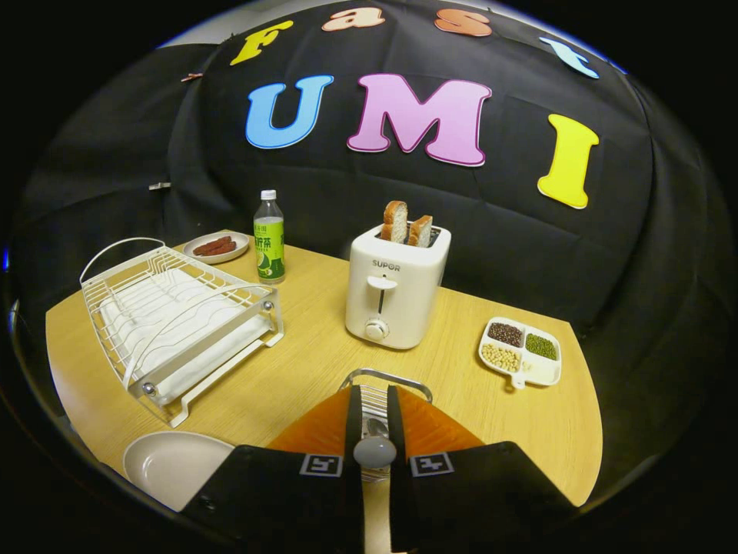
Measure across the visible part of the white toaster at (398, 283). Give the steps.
True size ≈ 12.1 cm
Edges: (350, 273), (437, 292)
Size in the image = √((437 − 350)² + (292 − 273)²) = 89 px
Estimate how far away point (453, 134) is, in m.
0.489
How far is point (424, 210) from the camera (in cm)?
61.0
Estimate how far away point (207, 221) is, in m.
0.822
